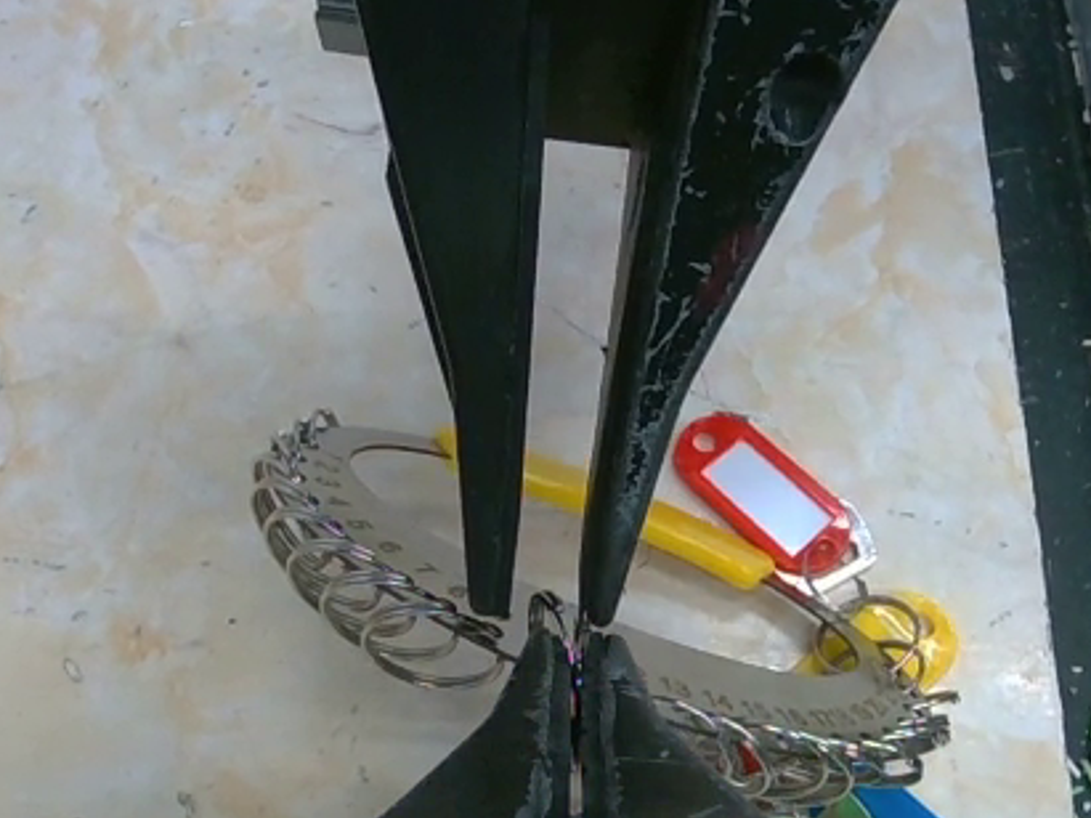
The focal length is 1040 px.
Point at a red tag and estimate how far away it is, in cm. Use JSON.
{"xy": [731, 463], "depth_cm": 25.0}
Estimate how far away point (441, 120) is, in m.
0.11
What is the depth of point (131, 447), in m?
0.26
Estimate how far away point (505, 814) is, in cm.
8.5
